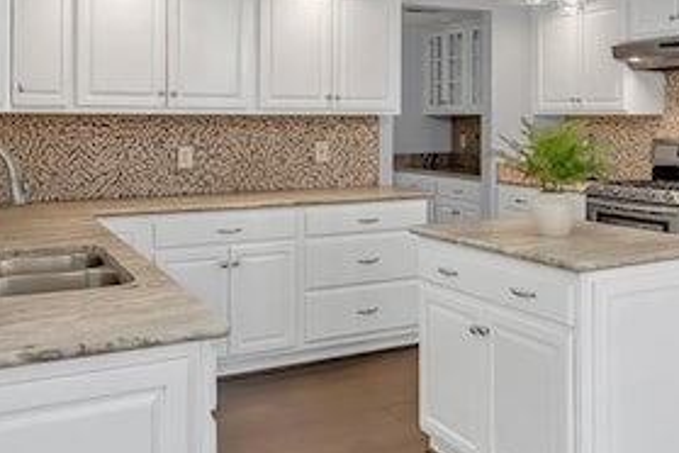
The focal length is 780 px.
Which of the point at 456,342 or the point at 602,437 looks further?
the point at 456,342

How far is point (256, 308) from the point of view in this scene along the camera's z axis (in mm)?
4282

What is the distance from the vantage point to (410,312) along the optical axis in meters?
4.71

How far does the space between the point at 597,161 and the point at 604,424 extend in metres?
0.90

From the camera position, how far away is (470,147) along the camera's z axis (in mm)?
6719

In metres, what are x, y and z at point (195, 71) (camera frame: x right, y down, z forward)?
(-0.78, -0.86, 4.36)

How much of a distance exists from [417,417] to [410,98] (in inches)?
175

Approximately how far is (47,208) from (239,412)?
145cm

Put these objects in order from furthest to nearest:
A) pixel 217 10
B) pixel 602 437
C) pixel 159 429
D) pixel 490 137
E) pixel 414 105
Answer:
pixel 414 105 → pixel 490 137 → pixel 217 10 → pixel 602 437 → pixel 159 429

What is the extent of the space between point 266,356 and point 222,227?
74 cm

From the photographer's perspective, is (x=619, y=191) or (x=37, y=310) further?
(x=619, y=191)

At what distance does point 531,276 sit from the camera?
2467 millimetres

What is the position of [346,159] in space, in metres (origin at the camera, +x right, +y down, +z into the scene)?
(0.06, -0.45, 5.12)

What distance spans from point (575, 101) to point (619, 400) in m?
3.19

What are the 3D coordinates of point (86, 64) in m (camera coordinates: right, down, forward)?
(-1.29, -0.84, 4.10)

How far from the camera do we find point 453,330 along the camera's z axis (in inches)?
114

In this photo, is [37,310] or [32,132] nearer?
[37,310]

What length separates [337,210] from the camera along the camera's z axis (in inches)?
175

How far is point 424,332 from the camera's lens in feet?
10.1

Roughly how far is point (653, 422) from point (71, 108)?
3108 millimetres

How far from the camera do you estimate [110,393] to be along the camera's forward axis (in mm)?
1672

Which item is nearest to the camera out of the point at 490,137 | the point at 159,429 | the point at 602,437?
the point at 159,429

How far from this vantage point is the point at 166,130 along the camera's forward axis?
15.3 feet
